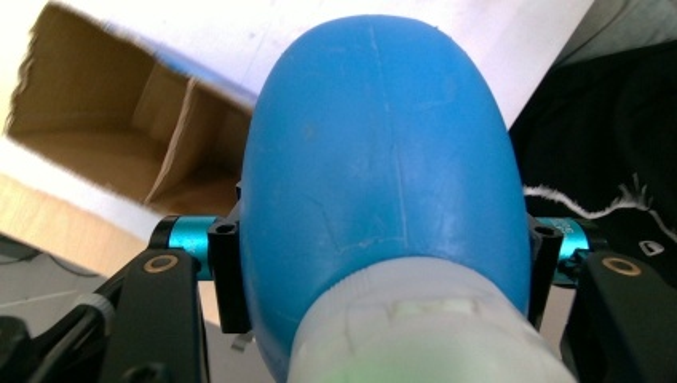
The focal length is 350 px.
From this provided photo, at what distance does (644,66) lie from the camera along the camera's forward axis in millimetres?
459

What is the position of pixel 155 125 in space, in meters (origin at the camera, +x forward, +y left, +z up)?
(0.394, 0.209, 0.076)

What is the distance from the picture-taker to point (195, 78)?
22.8 centimetres

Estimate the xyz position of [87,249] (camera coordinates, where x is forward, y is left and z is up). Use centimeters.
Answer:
(44.4, 32.5, -7.5)

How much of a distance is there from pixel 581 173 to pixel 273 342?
1.782 feet

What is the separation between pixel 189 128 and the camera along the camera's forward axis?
0.841 ft

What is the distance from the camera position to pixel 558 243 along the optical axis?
0.272 feet

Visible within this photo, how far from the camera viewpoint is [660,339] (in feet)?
0.18

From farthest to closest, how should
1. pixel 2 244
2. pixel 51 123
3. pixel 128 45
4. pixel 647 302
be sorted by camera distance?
pixel 2 244
pixel 128 45
pixel 51 123
pixel 647 302

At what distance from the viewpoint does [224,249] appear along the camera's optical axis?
8.5 centimetres

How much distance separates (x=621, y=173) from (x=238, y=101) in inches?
19.18

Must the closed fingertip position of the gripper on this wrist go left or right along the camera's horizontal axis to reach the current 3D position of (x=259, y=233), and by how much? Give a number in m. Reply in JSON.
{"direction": "left", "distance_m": 0.026}

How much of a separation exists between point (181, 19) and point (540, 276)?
1.344 feet

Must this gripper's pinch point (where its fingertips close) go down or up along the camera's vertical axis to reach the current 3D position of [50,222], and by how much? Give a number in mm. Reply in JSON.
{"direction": "down", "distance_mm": 31}

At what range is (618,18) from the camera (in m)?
0.47

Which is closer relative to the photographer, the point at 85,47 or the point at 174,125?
the point at 85,47

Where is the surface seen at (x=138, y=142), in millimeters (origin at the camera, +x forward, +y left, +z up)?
(351, 204, 50)

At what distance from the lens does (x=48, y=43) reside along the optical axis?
0.787 feet

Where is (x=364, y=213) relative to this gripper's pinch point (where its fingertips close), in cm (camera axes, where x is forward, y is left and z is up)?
(-4.6, 0.5, 0.3)

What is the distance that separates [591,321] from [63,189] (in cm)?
52.1

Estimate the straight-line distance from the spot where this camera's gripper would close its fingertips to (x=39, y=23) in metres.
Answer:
0.27

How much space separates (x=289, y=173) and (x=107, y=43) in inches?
12.46

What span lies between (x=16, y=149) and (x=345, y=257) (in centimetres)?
50.9

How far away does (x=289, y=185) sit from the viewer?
72 millimetres

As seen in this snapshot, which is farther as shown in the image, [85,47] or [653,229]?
[653,229]

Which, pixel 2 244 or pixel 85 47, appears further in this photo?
pixel 2 244

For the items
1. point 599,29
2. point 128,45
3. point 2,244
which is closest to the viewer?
point 128,45
